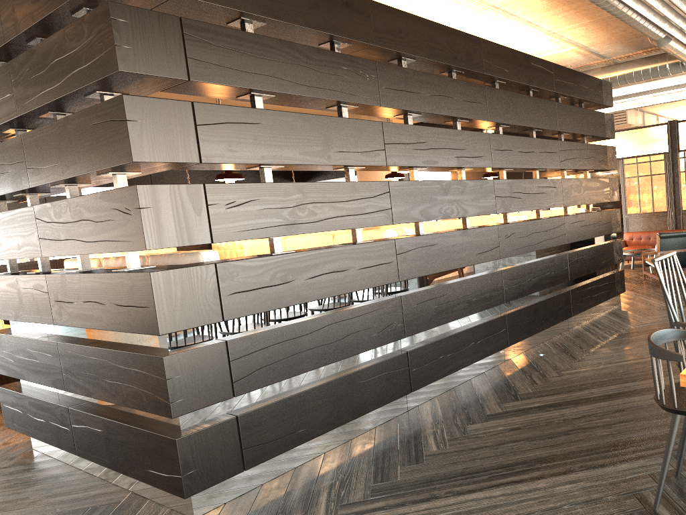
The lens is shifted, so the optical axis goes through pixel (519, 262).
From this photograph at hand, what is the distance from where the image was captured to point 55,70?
2707mm

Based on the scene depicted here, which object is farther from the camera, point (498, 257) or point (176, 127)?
point (498, 257)

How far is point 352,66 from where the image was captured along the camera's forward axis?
3.45 m

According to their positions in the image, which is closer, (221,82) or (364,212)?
(221,82)

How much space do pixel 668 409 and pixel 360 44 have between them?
2872 millimetres

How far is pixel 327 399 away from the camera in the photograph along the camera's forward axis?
325cm

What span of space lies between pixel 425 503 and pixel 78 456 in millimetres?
2340

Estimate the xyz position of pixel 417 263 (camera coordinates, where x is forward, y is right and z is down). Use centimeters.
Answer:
(390, -72, 0)

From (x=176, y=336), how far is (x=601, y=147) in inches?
198

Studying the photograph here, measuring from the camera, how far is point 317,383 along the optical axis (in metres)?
3.23

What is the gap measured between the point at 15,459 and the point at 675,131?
1049 centimetres

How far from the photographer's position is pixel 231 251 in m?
8.15

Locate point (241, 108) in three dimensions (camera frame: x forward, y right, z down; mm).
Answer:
(2838, -1420, -788)

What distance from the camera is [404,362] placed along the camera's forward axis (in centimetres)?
378

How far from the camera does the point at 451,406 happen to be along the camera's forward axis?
389 centimetres

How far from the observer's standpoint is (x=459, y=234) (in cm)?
430

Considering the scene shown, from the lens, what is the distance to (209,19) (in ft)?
9.55

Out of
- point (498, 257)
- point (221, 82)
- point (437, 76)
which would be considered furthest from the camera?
point (498, 257)

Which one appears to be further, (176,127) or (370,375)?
(370,375)

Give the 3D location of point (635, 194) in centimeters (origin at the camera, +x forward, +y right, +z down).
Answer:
(1273, 264, -156)

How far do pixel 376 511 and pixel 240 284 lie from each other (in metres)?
1.31

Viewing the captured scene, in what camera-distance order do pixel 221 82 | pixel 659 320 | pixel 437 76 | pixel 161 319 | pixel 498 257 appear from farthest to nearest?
1. pixel 659 320
2. pixel 498 257
3. pixel 437 76
4. pixel 221 82
5. pixel 161 319

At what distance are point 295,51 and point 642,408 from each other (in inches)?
117
